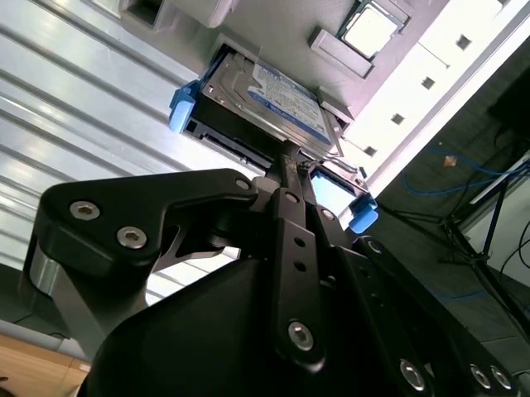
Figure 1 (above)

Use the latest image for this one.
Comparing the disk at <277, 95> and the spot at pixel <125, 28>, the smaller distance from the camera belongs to the disk at <277, 95>.
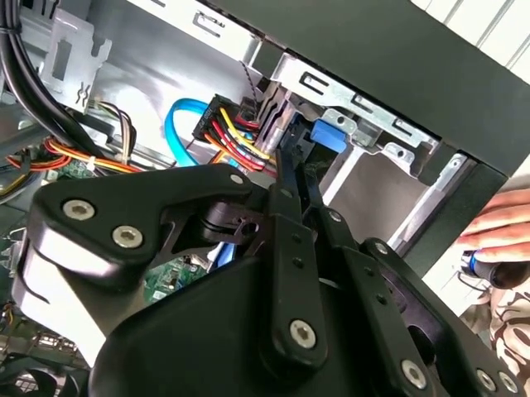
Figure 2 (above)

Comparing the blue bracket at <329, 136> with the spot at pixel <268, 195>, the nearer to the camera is the spot at pixel <268, 195>.
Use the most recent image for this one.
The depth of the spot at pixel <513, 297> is 58.3 centimetres.
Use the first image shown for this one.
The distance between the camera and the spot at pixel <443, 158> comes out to 120.5 centimetres.
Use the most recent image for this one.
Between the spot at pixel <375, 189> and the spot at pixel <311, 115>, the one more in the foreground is the spot at pixel <311, 115>.
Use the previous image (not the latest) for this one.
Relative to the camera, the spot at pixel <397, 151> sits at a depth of 32.9 centimetres.
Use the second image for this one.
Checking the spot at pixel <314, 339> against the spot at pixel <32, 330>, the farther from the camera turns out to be the spot at pixel <32, 330>.
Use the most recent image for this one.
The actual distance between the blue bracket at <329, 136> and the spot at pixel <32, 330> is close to 39.8 centimetres.
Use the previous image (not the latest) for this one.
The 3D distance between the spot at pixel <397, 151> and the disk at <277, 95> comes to 17.5 centimetres.
